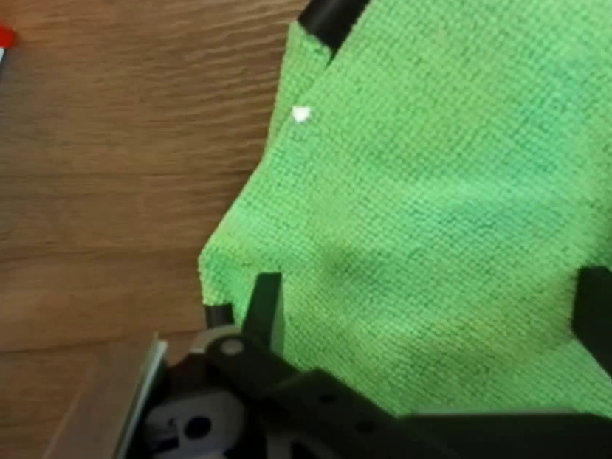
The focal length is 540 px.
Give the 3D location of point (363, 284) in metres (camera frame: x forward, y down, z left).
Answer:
(0.163, 0.017, -0.018)

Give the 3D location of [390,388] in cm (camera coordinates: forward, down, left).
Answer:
(16.8, 5.0, -2.6)

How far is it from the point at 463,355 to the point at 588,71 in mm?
87

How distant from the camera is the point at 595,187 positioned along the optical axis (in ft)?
0.472

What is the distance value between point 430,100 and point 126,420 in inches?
4.20

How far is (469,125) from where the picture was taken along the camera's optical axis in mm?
145

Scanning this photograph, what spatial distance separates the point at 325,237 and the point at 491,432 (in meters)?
0.084

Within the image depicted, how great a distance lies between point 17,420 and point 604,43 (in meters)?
0.247

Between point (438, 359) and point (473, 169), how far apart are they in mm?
59

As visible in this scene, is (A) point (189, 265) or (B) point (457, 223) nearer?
(B) point (457, 223)

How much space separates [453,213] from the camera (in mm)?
152

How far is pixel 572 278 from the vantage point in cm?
15.2

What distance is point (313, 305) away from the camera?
0.169 meters

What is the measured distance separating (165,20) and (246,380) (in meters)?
0.117

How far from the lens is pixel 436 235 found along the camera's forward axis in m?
0.154

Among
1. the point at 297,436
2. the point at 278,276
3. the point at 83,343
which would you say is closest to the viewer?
the point at 297,436

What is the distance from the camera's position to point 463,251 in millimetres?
155

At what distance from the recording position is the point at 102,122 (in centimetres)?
18.3

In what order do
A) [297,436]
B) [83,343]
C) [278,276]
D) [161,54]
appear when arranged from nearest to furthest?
[297,436] → [278,276] → [161,54] → [83,343]

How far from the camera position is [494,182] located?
14.8cm

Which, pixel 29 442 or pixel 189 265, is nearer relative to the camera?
pixel 189 265

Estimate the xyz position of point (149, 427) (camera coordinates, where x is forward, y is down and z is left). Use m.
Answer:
(0.101, 0.036, 0.028)
